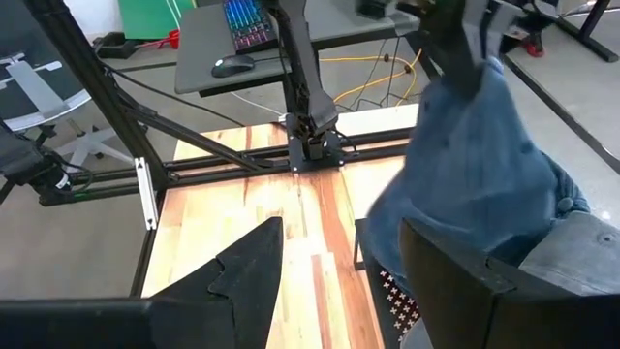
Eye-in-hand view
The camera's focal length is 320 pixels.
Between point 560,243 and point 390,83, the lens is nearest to point 560,243.
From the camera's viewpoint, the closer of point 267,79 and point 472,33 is point 472,33.
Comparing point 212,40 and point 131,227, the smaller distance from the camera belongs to point 212,40.
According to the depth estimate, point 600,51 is 243.5 cm from the camera.
